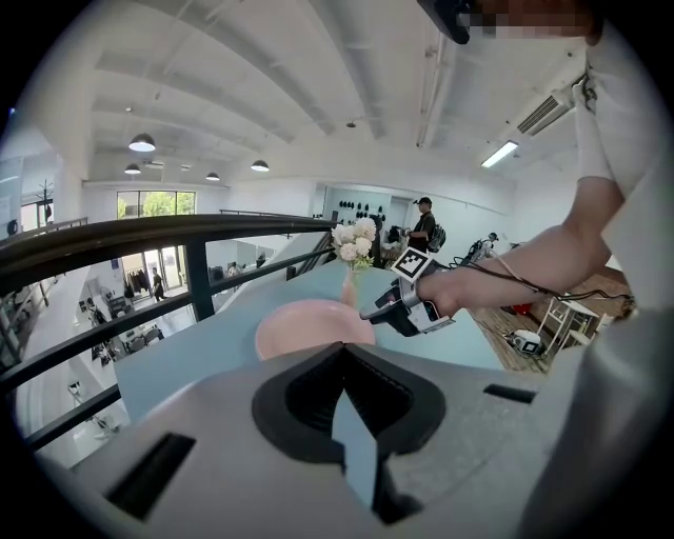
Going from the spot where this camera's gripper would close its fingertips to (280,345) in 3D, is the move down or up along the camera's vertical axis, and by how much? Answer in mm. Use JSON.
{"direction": "down", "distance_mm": 118}

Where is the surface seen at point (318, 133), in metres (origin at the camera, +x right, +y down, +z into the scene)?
(-0.622, -3.966, 3.885)

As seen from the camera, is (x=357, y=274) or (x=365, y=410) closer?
(x=365, y=410)

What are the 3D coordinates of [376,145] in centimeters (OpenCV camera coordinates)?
(103.8, -339.7, 377.9)

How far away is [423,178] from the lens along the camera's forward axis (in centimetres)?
367.6

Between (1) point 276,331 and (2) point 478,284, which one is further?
(1) point 276,331

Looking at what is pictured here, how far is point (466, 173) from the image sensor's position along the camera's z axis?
10.639 feet

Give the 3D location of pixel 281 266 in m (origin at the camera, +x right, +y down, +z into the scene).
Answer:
(-0.294, 0.003, 0.780)

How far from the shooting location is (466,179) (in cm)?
329.6

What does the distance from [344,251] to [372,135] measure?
15.883ft

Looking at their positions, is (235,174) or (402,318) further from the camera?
(235,174)

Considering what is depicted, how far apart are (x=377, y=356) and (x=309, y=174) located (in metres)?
5.456

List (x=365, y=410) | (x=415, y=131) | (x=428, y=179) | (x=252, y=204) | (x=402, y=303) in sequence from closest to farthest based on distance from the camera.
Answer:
1. (x=365, y=410)
2. (x=402, y=303)
3. (x=415, y=131)
4. (x=428, y=179)
5. (x=252, y=204)

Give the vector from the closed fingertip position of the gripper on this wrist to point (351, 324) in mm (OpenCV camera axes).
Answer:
(23, 100, 290)

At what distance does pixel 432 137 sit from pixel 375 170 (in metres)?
1.711

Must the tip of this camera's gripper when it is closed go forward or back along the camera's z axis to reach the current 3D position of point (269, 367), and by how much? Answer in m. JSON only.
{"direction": "back", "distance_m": 0.040}

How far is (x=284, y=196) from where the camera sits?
501.3cm

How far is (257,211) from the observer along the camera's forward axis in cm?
544.4

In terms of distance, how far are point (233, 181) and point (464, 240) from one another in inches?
330.52

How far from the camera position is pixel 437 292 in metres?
0.257

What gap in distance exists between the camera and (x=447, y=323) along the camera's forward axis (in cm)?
24.6

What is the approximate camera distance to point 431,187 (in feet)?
12.094

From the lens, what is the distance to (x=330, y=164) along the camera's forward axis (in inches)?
169.14

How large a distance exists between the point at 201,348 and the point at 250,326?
0.129m

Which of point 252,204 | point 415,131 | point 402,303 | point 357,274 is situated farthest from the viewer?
point 252,204

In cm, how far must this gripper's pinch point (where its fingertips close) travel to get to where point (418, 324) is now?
21.6

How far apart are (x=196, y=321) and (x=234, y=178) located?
714.5 cm
